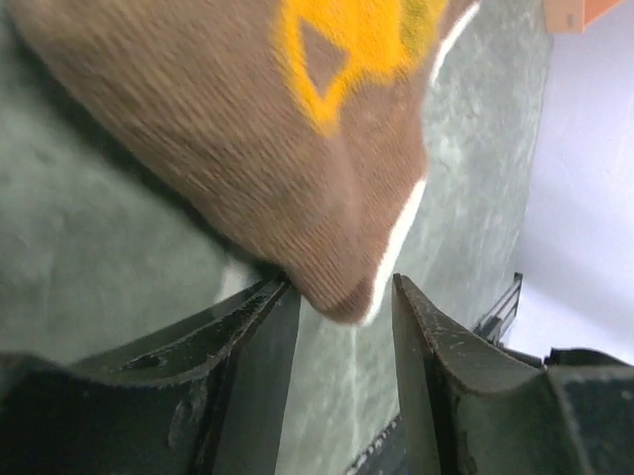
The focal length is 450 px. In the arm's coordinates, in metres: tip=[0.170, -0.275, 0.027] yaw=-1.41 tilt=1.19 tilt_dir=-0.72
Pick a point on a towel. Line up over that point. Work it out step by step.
Towel: pixel (252, 81)
Spot straight below the gripper: (343, 283)
Offset right in the image ≈ -0.050 m
Offset up in the image ≈ 0.061 m
Image right, in the arm's axes = (cos(yaw), sin(yaw)) = (cos(-1.41), sin(-1.41)) = (0.160, -0.987)
Image up, in the arm's axes = (-sin(yaw), cos(yaw)) = (0.987, 0.160)
Move = offset right * image right + offset up * image up = -0.050 * (0.160, -0.987) + 0.061 * (0.987, 0.160) = (0.052, 0.059) m
Target = tip + move = (0.170, -0.275) + (0.052, 0.059) = (0.222, -0.216) m
Length of the move = sqrt(0.052^2 + 0.059^2) = 0.079 m
Already lined up (within 0.02 m)? 0.079 >= 0.02, so no
